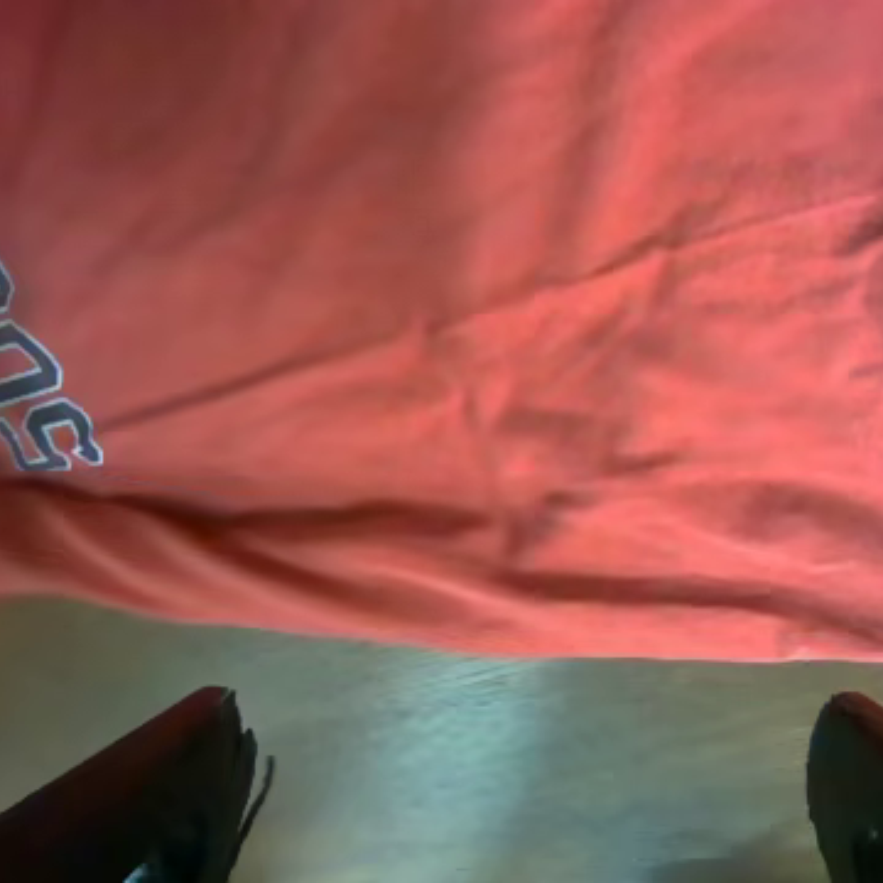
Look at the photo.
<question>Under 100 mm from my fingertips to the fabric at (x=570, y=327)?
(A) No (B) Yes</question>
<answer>A</answer>
